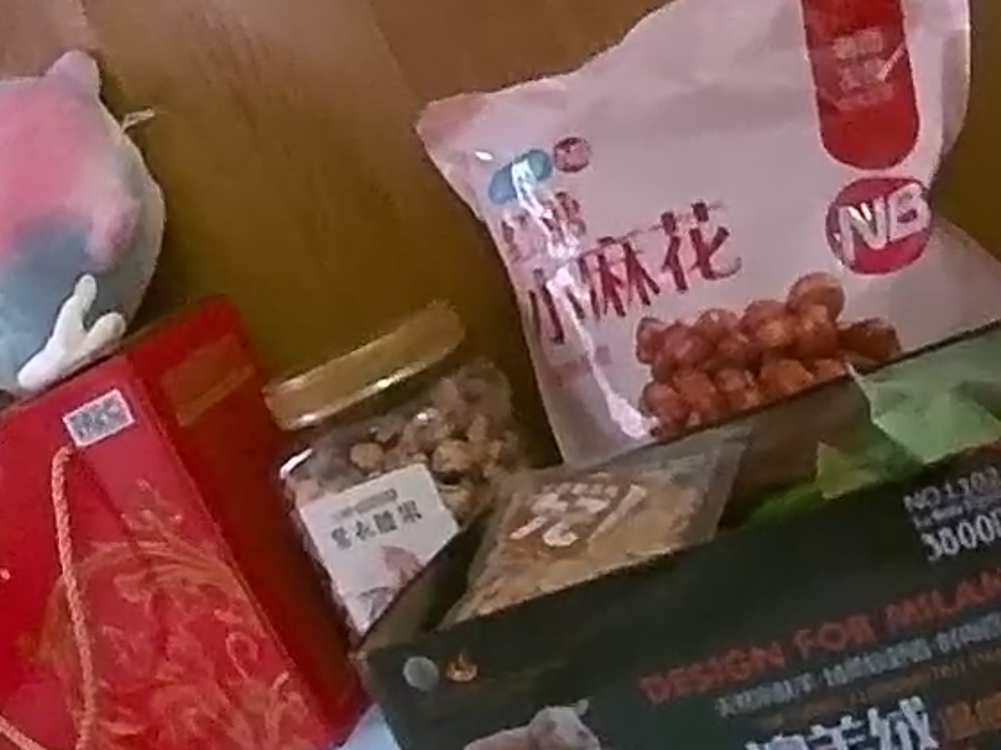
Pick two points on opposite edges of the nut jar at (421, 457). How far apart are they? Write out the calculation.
Actual size ≈ 10.1 cm
Edges: (298, 520), (518, 408)
Size in pixels = √((518 − 298)² + (520 − 408)²) = 247 px
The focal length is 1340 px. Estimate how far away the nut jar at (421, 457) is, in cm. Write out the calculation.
Depth = focal length × actual size ÷ size in pixels = 1340 × 10.1 ÷ 247 = 54.8 cm
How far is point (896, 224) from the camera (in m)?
0.478
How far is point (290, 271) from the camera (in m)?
0.612
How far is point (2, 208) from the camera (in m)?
0.513
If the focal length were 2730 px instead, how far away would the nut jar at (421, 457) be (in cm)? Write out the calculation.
Depth = focal length × actual size ÷ size in pixels = 2730 × 10.1 ÷ 247 = 111.6 cm
